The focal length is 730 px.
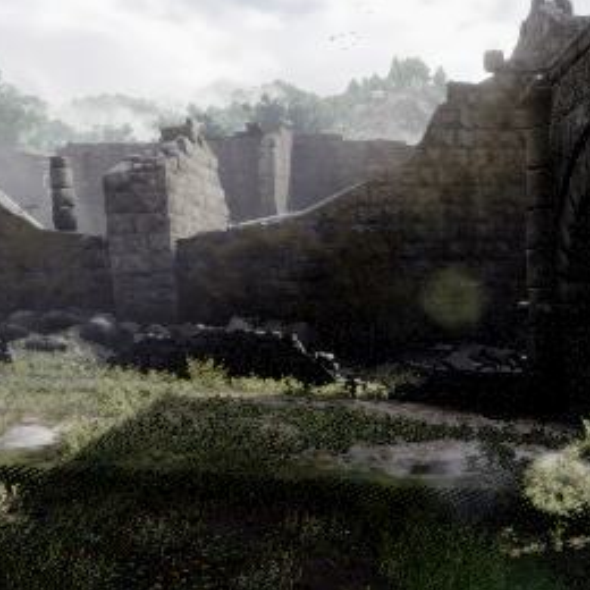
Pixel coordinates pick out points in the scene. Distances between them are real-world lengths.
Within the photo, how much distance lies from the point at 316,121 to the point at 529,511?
181 feet

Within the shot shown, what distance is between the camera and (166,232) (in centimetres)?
1713

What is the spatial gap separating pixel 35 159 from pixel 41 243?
1185 inches

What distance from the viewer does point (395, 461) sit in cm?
750

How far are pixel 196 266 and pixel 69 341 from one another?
3.22 metres

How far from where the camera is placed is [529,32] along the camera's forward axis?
19.5 m

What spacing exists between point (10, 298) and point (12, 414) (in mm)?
10010

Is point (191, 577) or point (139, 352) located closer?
point (191, 577)

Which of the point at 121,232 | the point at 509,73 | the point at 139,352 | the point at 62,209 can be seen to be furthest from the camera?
the point at 62,209

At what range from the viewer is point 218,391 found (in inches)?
418

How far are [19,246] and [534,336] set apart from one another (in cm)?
1182

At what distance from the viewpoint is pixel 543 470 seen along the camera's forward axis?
7397 millimetres

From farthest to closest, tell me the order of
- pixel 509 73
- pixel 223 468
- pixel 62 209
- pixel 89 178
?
pixel 89 178
pixel 62 209
pixel 509 73
pixel 223 468

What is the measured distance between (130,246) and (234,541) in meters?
11.9

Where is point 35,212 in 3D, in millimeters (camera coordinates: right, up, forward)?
(-13951, 4298, 46321)

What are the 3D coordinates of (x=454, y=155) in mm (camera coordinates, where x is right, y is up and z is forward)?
(3685, 3112, 16459)

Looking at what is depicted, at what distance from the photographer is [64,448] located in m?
7.55

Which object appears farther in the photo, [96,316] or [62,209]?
[62,209]

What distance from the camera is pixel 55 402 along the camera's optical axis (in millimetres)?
8901

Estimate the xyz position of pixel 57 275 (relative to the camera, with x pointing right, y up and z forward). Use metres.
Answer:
(-4.97, 0.29, 17.80)

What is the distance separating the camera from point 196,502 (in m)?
6.58

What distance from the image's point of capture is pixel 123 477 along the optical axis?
22.5ft

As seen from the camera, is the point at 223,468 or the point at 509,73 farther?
the point at 509,73
